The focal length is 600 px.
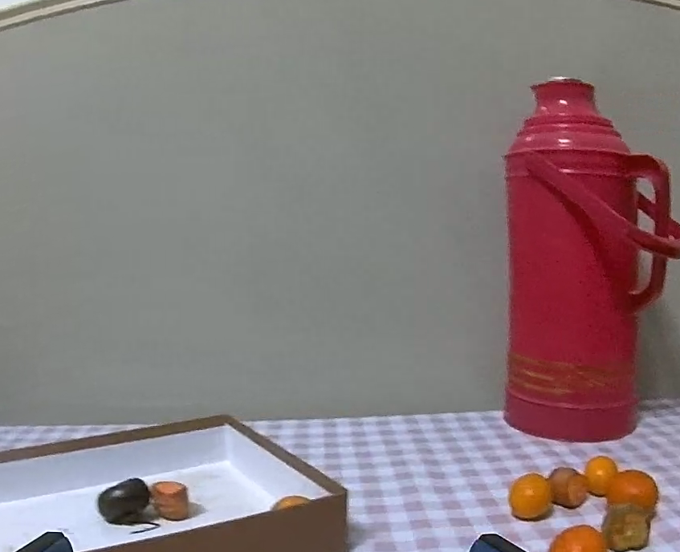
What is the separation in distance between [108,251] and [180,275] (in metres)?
0.095

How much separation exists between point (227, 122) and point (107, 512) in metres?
0.466

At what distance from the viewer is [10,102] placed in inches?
26.68

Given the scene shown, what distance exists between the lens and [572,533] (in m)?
0.316

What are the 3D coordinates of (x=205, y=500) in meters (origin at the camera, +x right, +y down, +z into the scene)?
(-0.106, 0.177, 0.445)

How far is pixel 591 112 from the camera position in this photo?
578mm

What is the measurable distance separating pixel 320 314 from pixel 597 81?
0.469 metres

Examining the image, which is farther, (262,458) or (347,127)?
(347,127)

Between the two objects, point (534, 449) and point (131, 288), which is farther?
point (131, 288)

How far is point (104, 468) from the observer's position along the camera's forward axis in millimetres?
469

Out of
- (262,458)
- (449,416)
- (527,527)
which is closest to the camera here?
(527,527)

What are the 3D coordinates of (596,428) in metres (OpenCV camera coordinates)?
(0.263, 0.142, 0.554)

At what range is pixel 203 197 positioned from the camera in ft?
2.267

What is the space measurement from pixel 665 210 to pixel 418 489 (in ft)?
1.182

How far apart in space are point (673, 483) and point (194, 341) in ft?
1.771

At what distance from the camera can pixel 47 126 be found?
26.82 inches

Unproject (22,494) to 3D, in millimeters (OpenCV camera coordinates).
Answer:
(-266, 176, 427)

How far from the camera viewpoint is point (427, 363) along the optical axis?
706 mm

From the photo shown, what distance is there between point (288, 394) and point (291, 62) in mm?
399

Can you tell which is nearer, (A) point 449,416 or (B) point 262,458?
(B) point 262,458

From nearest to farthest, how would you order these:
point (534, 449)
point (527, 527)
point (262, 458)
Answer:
point (527, 527) < point (262, 458) < point (534, 449)

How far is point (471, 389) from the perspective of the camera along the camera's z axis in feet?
2.325

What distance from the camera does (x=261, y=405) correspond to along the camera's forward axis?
702mm
